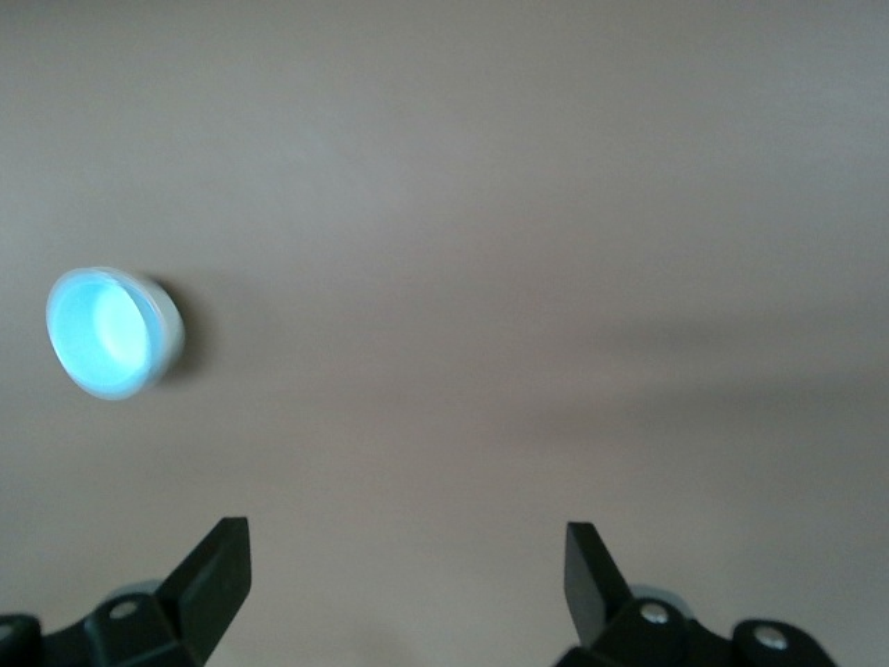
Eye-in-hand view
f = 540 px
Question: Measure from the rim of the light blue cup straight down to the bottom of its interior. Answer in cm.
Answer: 4.4 cm

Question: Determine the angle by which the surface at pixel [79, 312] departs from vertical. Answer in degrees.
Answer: 22 deg

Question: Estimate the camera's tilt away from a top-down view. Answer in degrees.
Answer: 14 deg

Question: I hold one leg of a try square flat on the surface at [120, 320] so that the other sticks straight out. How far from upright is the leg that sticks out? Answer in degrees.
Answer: 2 deg

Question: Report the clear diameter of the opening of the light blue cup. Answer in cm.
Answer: 11.3 cm

